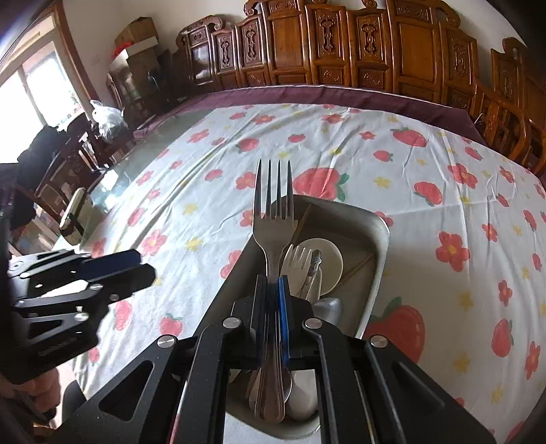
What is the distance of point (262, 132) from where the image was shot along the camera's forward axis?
0.429 m

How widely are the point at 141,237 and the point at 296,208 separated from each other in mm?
270

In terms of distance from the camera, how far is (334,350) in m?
0.063

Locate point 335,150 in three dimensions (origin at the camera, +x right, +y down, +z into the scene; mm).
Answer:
(113, -141, 339)

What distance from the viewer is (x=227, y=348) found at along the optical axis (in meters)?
0.067

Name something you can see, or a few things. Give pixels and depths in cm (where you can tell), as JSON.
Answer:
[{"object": "cream plastic fork", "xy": [299, 263], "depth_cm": 18.4}, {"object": "small shiny box", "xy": [75, 219]}, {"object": "metal tray", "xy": [381, 239], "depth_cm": 18.3}, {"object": "steel fork", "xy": [274, 219], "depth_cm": 15.1}]

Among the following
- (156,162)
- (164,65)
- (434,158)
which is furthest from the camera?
(164,65)

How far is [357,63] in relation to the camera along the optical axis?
0.744 meters

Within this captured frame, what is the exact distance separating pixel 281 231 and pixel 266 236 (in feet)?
0.035

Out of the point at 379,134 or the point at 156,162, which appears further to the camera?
the point at 156,162

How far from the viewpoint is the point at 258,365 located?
0.216 feet

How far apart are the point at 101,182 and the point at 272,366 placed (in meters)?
0.795

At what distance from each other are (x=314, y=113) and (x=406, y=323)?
1.535 feet

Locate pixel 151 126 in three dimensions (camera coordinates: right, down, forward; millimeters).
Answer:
(-779, -674, 1080)

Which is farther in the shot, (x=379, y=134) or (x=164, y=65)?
(x=164, y=65)

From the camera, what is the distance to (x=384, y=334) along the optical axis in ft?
0.536

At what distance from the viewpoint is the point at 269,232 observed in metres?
0.146

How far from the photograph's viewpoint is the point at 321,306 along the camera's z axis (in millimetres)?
186
